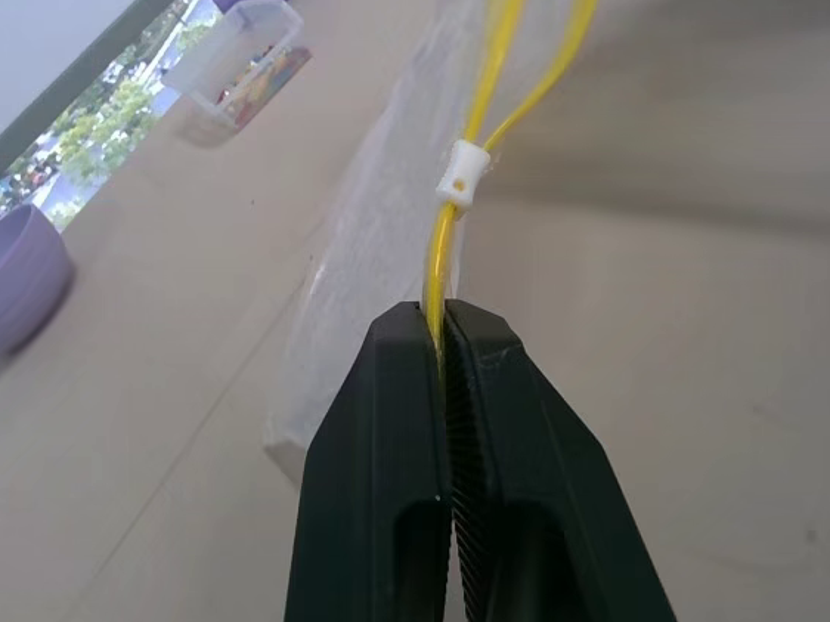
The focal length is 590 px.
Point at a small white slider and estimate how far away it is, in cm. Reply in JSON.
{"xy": [468, 163], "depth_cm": 10.9}
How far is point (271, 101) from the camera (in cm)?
38.5
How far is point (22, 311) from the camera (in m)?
0.371
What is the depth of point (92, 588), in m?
0.196
